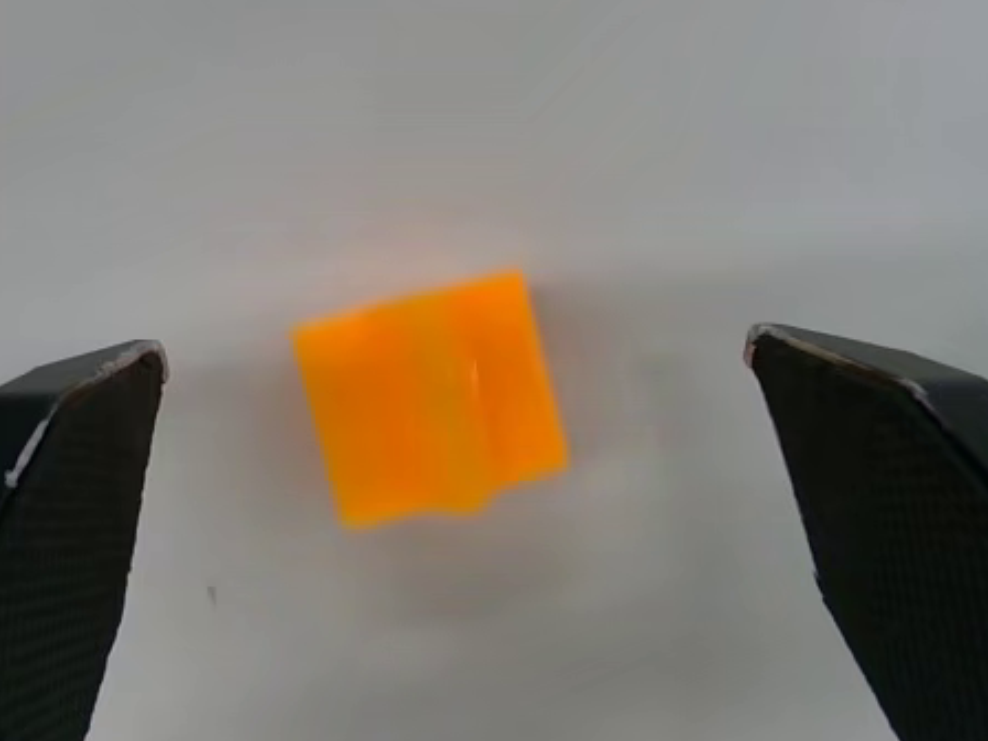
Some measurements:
### how wide would u say the orange-yellow block at (433, 404) is
Round it. Tell me briefly.
The orange-yellow block at (433, 404) has a width of 3 centimetres.

### What's the z-distance of the orange-yellow block at (433, 404) from the camera? Round it. Tell me briefly.
The z-distance from the camera to the orange-yellow block at (433, 404) is 11 centimetres.

